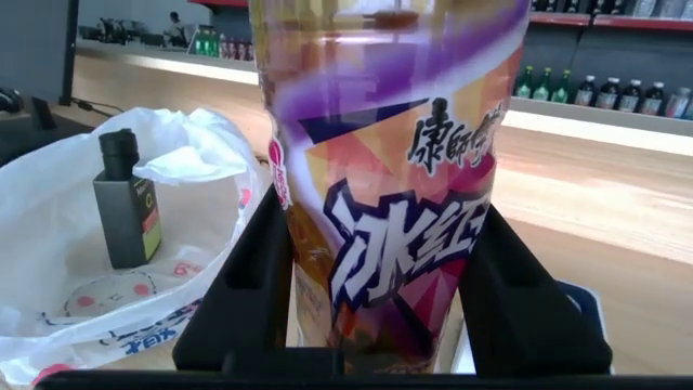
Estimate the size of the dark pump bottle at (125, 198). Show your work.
True span ≈ 13.7 cm
Endpoints: (113, 132), (139, 265)
Span in pixels = √((139 - 113)² + (265 - 132)²) = 136 px
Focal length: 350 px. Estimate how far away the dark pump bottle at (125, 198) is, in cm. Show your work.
Depth = focal length · true span / span in pixels = 350 · 13.7 / 136 = 35.3 cm
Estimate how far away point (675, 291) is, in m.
0.416
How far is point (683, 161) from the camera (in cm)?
43.5
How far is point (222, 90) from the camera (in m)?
0.698
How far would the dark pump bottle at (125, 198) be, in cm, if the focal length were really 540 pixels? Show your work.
Depth = focal length · true span / span in pixels = 540 · 13.7 / 136 = 54.4 cm
